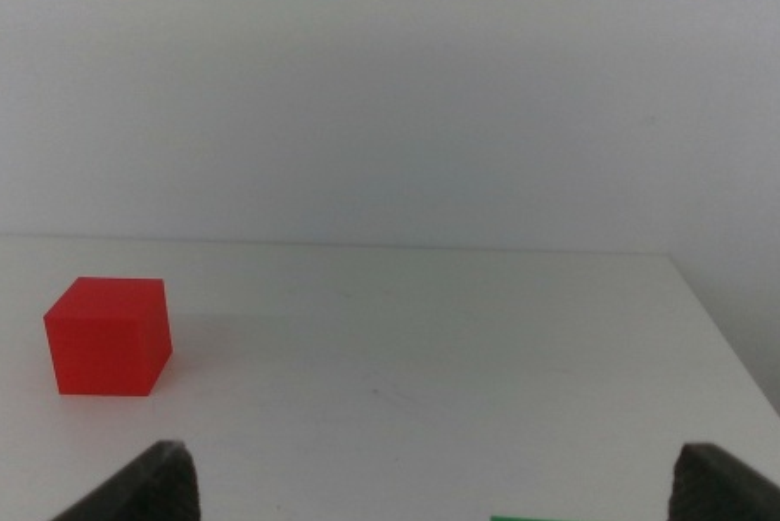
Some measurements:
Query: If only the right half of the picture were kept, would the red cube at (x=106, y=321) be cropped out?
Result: yes
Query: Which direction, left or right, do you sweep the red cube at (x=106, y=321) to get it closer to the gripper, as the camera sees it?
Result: right
